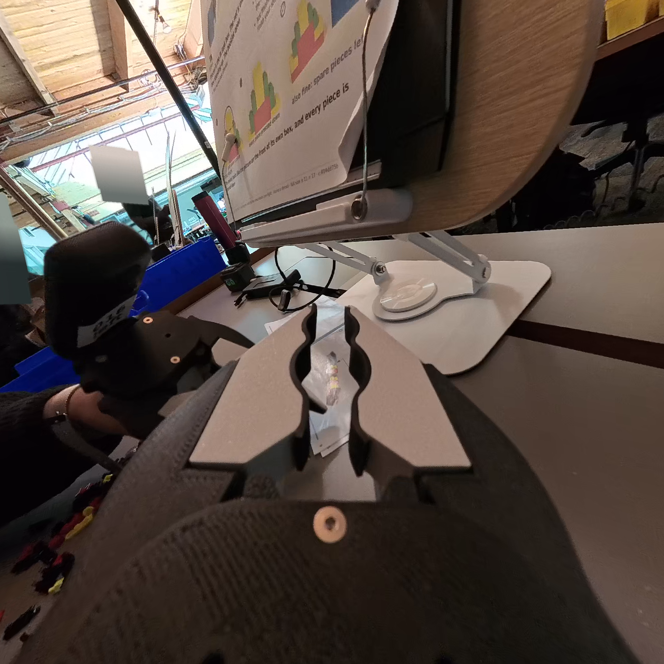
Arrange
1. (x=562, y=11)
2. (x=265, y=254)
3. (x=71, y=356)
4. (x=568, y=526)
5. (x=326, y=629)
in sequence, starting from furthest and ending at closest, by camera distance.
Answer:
(x=265, y=254), (x=71, y=356), (x=568, y=526), (x=562, y=11), (x=326, y=629)

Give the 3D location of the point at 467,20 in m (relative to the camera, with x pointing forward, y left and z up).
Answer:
(0.100, -0.048, 0.111)

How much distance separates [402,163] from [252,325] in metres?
0.39

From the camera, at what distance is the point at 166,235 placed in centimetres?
157.7

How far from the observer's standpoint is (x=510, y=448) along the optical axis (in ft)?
0.22

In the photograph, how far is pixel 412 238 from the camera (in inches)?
7.67

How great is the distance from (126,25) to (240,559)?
582.8 centimetres

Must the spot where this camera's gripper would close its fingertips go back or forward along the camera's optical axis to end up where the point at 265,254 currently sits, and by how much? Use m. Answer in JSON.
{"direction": "forward", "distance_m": 0.753}

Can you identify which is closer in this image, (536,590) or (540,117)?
(536,590)

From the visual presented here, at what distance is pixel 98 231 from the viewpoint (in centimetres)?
14.0

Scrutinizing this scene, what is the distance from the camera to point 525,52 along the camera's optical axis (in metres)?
0.09

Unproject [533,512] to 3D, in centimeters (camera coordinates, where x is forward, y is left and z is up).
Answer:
(5.5, -4.0, -3.6)

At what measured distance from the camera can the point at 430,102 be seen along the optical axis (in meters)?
0.11

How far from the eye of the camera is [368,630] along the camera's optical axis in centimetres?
3.9

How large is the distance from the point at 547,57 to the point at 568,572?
13.4 centimetres

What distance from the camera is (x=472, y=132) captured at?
10.8 centimetres

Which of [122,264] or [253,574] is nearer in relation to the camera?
[253,574]

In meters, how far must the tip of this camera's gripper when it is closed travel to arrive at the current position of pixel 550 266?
0.24

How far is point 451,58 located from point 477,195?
0.170 feet

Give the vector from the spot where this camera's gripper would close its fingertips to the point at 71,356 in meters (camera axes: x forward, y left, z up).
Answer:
(0.031, 0.172, -0.031)

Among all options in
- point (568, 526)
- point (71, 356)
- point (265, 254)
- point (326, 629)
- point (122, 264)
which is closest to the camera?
point (326, 629)

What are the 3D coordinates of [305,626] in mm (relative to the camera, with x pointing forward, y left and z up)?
(39, 4, -41)

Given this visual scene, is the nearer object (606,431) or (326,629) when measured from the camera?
(326,629)

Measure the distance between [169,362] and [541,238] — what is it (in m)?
0.38

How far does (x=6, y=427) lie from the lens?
22.1cm

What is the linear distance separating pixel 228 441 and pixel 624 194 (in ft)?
7.73

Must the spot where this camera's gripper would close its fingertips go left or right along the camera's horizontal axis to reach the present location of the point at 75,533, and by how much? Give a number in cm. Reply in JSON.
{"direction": "left", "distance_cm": 22.9}
